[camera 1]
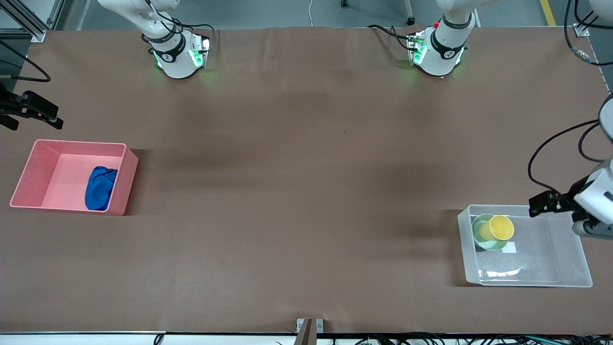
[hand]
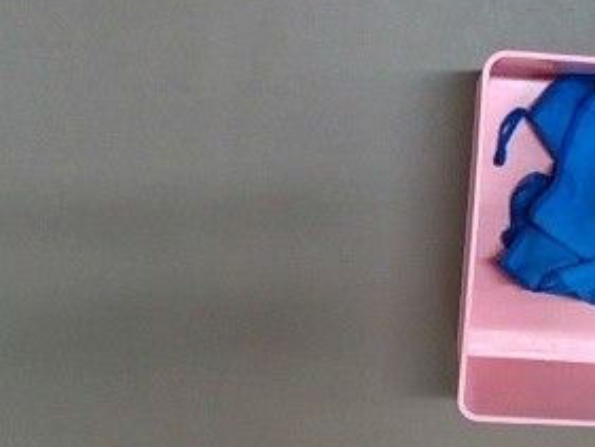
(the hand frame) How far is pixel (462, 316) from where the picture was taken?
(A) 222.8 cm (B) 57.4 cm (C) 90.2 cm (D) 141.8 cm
(B) 57.4 cm
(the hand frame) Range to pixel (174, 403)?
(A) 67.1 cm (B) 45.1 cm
(A) 67.1 cm
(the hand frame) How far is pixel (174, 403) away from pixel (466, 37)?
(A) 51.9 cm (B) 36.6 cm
(B) 36.6 cm
